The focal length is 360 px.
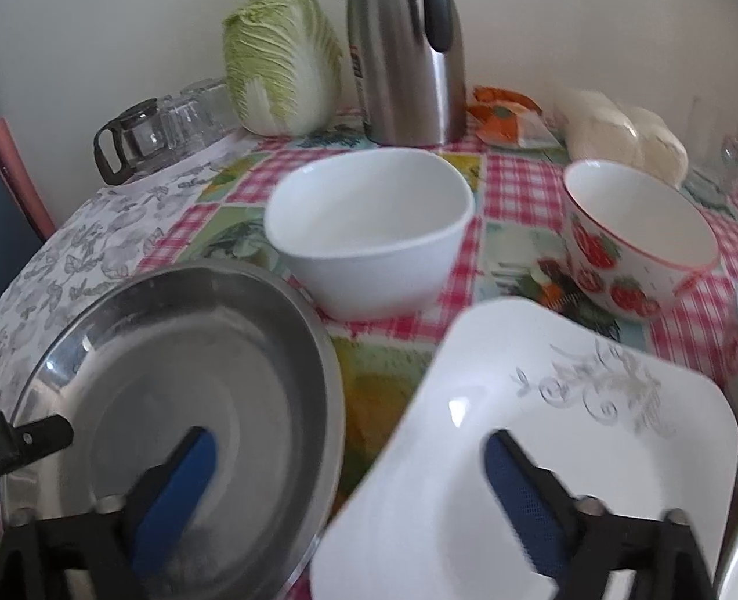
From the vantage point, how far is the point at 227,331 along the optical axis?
0.208 meters

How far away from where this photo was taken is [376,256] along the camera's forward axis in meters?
0.150

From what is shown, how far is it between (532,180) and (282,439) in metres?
0.292

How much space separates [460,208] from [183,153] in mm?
445

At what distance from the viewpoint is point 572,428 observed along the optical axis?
138 mm

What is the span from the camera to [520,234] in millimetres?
241

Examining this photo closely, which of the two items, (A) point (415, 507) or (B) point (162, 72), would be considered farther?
(B) point (162, 72)

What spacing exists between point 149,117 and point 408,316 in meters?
0.507

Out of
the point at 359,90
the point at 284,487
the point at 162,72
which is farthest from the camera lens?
the point at 162,72

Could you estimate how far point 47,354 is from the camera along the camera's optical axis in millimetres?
175

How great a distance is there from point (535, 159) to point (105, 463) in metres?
0.440

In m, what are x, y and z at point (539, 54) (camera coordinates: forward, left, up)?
(0.381, -0.249, 0.356)

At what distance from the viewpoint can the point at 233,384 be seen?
183 millimetres

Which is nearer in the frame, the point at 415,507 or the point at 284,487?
the point at 415,507

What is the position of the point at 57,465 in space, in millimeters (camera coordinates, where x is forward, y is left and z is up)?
(146, 202, -103)

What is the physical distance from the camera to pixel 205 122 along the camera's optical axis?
43.2cm

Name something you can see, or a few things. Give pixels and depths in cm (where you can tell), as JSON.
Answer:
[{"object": "table", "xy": [514, 193], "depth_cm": 27.7}, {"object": "plain white bowl", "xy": [369, 228], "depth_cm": 24.9}, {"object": "square white plate", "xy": [543, 443], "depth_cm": 13.6}, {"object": "cabbage", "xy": [282, 60], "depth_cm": 33.0}, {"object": "strawberry bowl", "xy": [636, 245]}, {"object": "steel jug", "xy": [404, 36], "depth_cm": 28.2}]

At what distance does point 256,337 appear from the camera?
20.0cm
